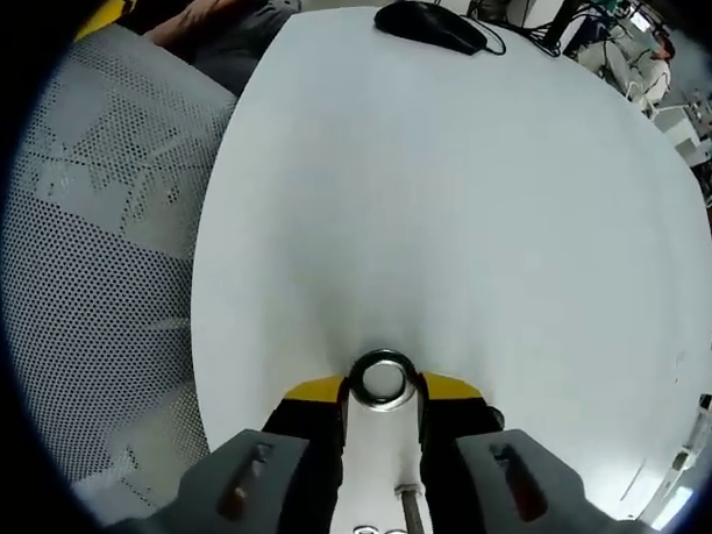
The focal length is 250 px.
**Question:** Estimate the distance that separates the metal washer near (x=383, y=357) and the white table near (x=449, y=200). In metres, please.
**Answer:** Roughly 0.098 m

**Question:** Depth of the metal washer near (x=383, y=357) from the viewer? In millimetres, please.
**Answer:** Roughly 123 mm

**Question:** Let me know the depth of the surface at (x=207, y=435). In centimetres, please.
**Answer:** Roughly 12.5 cm

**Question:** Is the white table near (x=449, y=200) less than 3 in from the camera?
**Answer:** No

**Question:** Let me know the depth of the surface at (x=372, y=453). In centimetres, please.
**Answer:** Roughly 11.9 cm

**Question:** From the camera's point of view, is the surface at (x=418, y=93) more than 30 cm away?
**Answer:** No

